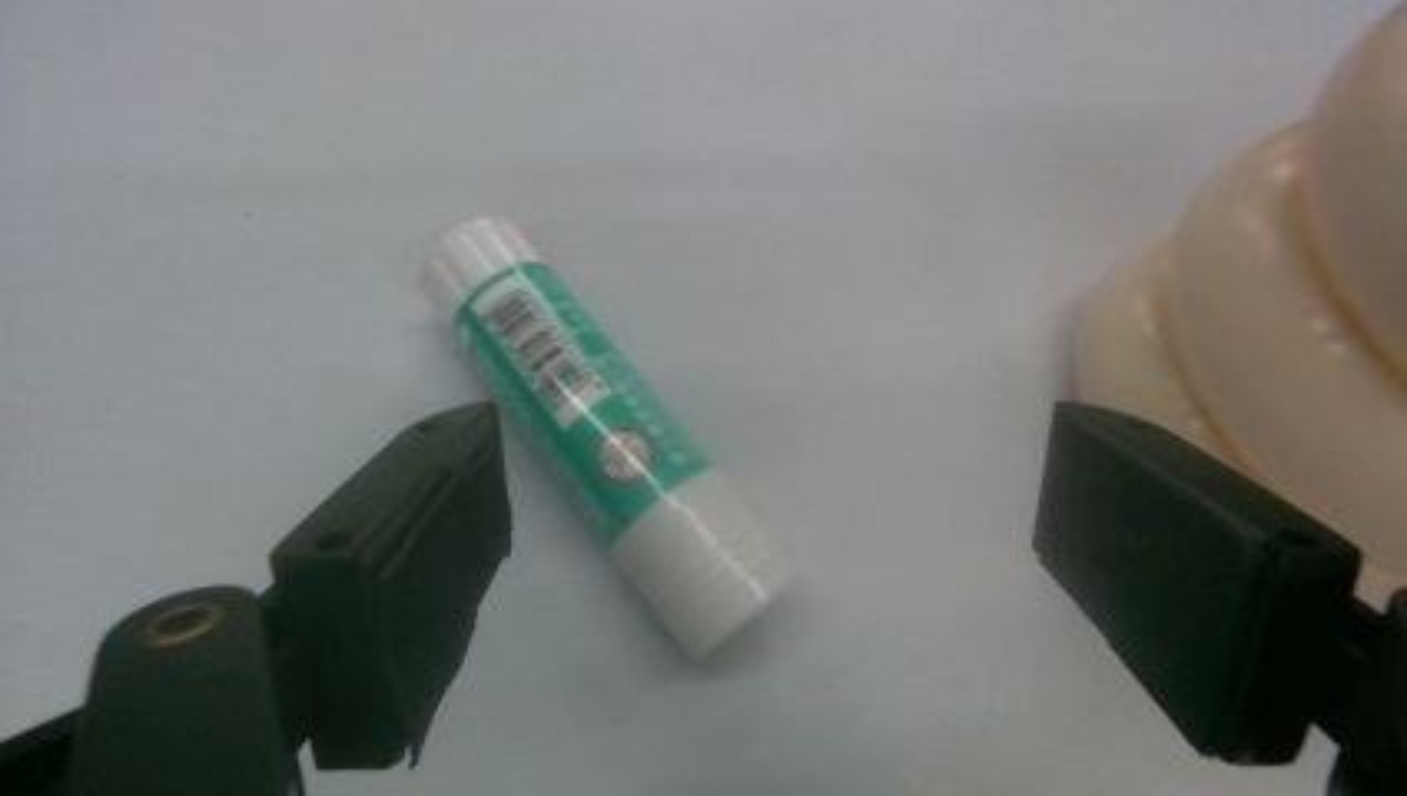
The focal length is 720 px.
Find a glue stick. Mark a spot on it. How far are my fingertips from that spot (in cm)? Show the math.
Where the fingertips would meet: pixel (769, 439), depth ≈ 11.2 cm
Glue stick: pixel (705, 565), depth ≈ 12.5 cm
Ahead = object depth - fingertip depth = 12.5 - 11.2 = 1.3 cm
Right of the fingertips ≈ -1.0 cm
Down from the fingertips ≈ 2.3 cm
Total distance = sqrt(ahead^2 + right^2 + down^2) = sqrt(1.3^2 + (-1.0)^2 + 2.3^2) = 2.8 cm
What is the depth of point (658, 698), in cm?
13.6
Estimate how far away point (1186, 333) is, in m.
0.139
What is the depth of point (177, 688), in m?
0.054
